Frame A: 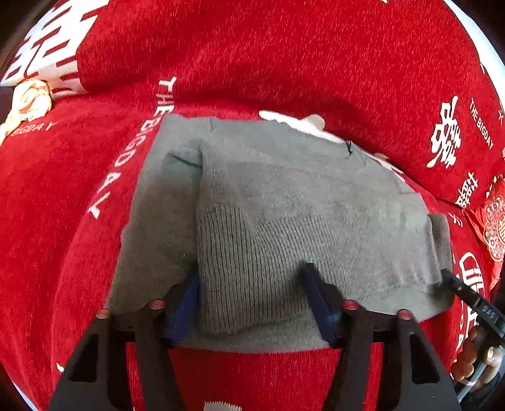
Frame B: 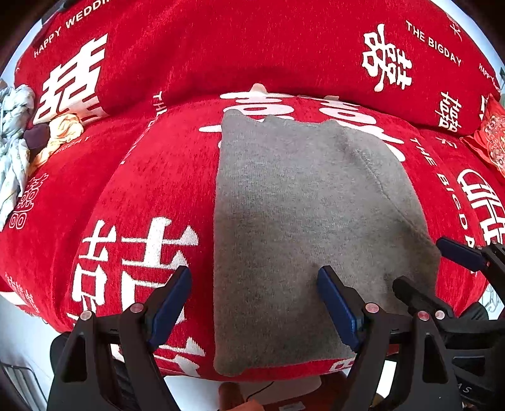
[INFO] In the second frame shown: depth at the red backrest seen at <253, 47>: 29.2 cm
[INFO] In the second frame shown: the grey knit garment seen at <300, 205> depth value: 14.6 cm
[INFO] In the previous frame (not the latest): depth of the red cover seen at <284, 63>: 19.7 cm
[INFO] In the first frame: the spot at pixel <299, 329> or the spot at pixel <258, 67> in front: the spot at pixel <299, 329>
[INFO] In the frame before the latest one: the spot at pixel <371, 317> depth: 6.1 cm
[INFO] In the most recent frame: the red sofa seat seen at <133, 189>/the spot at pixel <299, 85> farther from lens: the spot at pixel <299, 85>
